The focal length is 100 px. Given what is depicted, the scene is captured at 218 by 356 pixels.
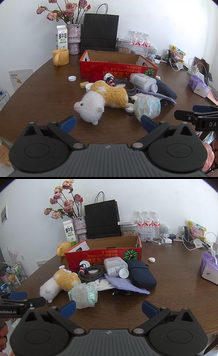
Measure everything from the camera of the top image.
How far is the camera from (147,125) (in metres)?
0.11

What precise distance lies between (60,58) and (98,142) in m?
0.46

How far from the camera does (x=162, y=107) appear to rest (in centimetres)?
28.5

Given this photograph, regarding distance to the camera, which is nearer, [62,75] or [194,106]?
[194,106]

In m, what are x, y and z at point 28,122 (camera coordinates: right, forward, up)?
(-0.197, 0.186, -0.077)

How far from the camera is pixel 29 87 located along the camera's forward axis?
0.30m

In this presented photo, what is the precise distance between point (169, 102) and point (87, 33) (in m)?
0.66

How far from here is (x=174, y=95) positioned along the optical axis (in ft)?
1.00

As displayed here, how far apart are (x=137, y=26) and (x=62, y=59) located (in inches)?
25.89

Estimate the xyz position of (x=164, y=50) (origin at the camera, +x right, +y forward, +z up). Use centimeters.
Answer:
(56.0, 84.3, 40.5)

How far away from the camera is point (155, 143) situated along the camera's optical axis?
0.06 meters

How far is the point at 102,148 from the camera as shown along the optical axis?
5.6cm

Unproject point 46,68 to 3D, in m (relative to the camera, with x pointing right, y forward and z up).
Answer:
(-0.326, 0.461, 0.120)

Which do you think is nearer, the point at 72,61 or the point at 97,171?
the point at 97,171

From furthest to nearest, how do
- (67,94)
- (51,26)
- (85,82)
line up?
(51,26) > (85,82) > (67,94)

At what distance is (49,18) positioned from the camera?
436 millimetres

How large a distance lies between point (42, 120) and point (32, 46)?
0.89m

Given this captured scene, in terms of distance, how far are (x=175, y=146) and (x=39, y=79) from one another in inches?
18.21

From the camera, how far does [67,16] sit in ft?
1.74

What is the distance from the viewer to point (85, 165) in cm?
4.1

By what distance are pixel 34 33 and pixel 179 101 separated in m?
1.14

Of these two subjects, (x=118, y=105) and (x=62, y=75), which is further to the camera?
(x=62, y=75)

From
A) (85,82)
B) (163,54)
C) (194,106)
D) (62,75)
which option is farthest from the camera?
(163,54)
